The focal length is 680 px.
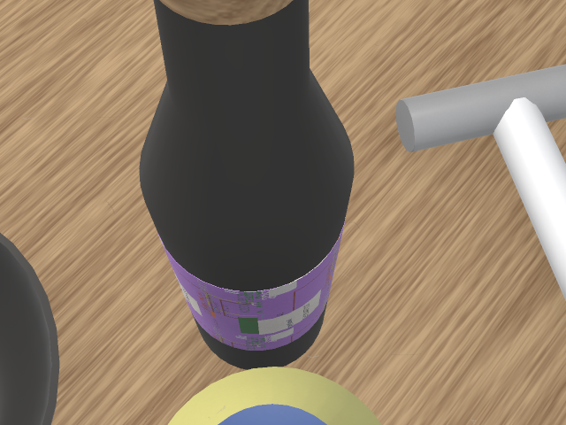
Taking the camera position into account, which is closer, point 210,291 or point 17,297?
point 210,291

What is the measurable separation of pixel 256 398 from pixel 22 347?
0.172 meters

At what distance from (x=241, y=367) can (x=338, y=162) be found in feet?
0.506

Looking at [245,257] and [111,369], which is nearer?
[245,257]

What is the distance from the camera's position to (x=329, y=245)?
19.7cm

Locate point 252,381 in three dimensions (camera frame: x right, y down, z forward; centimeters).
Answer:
(-0.8, 4.2, 17.0)

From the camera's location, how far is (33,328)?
0.939 ft

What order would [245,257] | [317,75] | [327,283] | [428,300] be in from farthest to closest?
1. [317,75]
2. [428,300]
3. [327,283]
4. [245,257]

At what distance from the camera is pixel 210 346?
0.976ft

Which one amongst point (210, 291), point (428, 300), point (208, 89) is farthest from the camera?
point (428, 300)

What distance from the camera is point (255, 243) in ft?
0.566

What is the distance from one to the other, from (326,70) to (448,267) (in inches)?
4.97

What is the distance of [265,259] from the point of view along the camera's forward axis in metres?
0.177

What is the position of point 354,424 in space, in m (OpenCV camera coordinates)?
(0.017, 0.050, 0.161)

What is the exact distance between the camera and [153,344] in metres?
0.308

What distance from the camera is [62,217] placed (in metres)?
0.334

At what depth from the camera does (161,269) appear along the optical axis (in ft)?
1.060

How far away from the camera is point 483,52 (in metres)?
0.376

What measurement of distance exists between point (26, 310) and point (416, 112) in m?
0.199

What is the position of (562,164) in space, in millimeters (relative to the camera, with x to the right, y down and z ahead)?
(132, -23, 321)

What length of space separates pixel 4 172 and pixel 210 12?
265 millimetres

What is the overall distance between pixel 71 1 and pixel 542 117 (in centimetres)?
26.5

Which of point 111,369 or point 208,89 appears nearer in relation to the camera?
point 208,89
